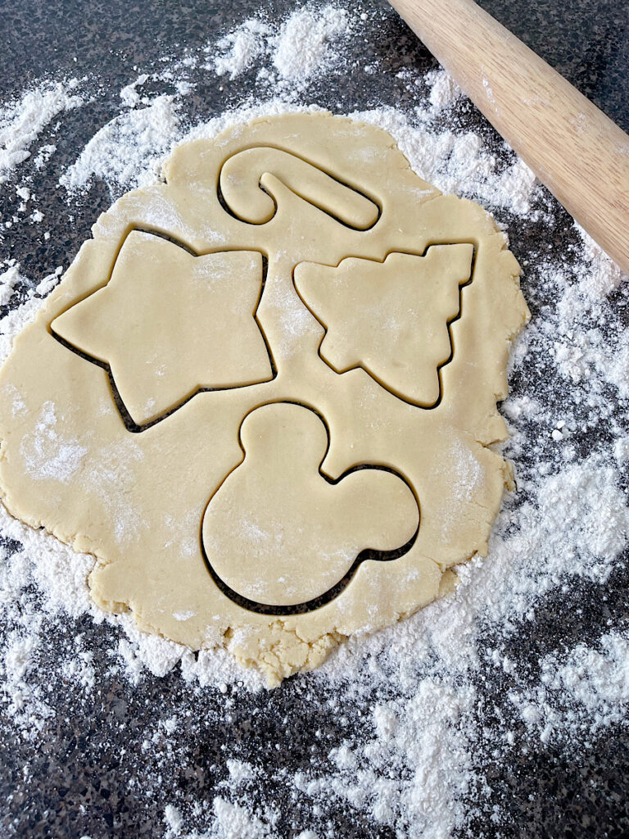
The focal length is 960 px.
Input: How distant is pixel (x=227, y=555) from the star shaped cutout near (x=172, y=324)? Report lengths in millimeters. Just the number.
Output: 90
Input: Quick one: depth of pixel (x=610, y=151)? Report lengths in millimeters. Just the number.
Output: 347
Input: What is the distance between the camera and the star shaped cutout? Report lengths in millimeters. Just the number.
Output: 358
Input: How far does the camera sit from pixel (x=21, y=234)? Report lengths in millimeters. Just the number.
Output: 386
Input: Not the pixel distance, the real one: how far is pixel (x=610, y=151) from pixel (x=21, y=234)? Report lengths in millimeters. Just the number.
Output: 230
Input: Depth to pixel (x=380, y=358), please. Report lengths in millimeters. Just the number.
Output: 353
